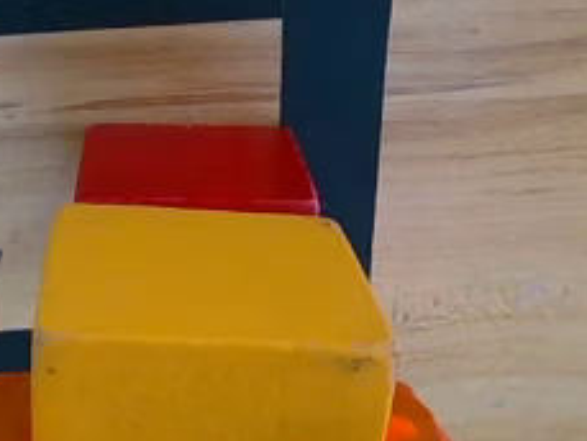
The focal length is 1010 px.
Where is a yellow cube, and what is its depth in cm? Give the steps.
Position in the image: (211, 344)
Edge pixels: (34, 410), (382, 431)
Size in the image = sqrt((382 - 34)^2 + (431 - 410)^2) = 349 px
Real size ≈ 4.0 cm
Depth = focal length * real size / size in the image = 1010 * 4.0 / 349 = 11.6 cm
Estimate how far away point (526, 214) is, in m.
0.20
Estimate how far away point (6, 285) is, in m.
0.21
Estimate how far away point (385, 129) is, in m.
0.20
